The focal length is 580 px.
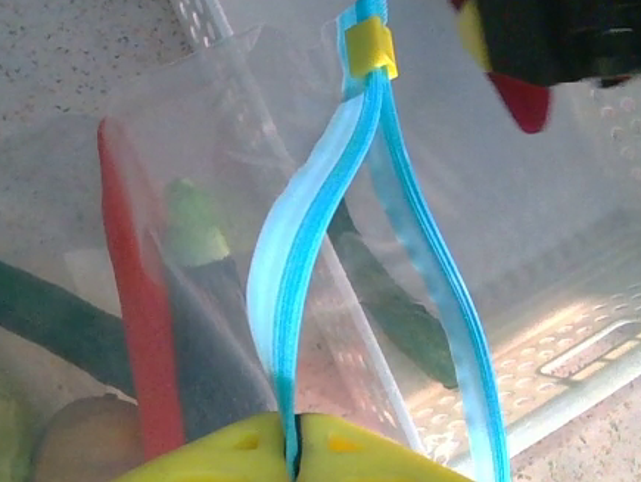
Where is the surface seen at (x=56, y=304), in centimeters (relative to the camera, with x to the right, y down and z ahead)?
(-13.3, 3.2, 28.2)

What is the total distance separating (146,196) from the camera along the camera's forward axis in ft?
0.978

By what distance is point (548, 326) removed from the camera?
367mm

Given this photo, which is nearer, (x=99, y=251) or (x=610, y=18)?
(x=610, y=18)

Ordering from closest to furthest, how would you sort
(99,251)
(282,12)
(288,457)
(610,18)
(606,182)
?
(288,457) → (610,18) → (99,251) → (282,12) → (606,182)

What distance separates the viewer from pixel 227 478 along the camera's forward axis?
71 millimetres

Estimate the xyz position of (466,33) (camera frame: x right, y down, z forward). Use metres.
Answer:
(0.071, -0.102, 0.284)

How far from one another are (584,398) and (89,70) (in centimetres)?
30.3

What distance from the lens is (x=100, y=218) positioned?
0.296 meters

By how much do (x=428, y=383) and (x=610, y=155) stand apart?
0.688 ft

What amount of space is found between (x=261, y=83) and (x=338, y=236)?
0.327 ft

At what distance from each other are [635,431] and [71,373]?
346 millimetres

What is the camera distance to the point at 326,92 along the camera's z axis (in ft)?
1.128

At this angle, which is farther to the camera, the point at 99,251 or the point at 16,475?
the point at 99,251

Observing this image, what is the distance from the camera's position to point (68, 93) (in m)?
0.300

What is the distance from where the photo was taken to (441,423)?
0.315 m

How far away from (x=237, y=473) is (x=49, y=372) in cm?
24.1

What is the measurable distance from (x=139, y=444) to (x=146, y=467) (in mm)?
223

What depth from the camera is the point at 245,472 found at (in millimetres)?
71

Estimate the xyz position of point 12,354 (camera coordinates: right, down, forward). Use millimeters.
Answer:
(-151, 56, 271)

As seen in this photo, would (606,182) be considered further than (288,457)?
Yes

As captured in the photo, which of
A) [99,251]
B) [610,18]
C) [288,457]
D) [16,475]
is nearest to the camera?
[288,457]

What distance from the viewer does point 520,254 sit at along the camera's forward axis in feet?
1.217
